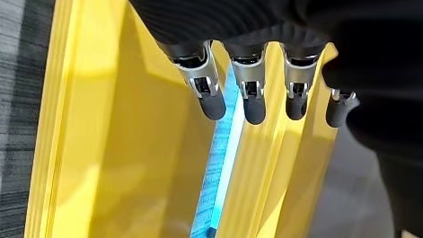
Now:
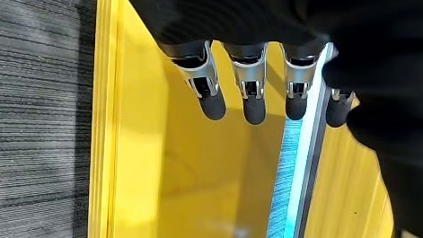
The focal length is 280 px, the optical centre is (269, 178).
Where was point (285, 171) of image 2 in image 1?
[216, 152]
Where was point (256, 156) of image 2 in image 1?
[193, 133]
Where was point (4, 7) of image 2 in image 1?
out of view
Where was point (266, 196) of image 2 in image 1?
[199, 171]
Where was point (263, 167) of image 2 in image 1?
[198, 144]
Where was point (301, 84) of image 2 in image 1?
on the gripper
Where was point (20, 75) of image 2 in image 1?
out of view
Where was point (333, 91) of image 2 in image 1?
on the gripper
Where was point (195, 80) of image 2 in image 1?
on the gripper
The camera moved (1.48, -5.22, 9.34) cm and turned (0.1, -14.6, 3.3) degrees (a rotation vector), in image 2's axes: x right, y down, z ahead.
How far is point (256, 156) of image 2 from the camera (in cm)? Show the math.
Same point in image 1: (193, 133)
Lens distortion: small
Without the rotation = (193, 133) rotated by (-0.1, 14.6, -3.3) degrees = (264, 137)
Parallax in y = 137 - 156 = -19 px
Pixels from centre = 137 - 178 = -41 px
Depth = (focal length * move down - pixels from centre * move ahead) / parallax = (280 * (-5.22) - (-41) * 9.34) / (-19) = (-1461.6 - (-382.94)) / (-19) = -1078.66 / (-19) = 56.8 cm
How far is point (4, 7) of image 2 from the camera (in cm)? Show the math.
Same point in image 1: out of view, so can't triangulate
Estimated depth ≈ 34.9 cm
